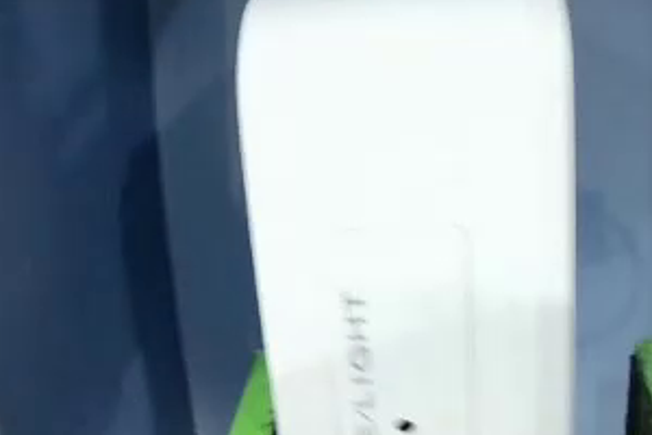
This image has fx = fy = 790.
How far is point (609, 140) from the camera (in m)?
0.186
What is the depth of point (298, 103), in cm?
10.5
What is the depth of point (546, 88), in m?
0.106
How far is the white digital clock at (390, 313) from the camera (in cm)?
11.4
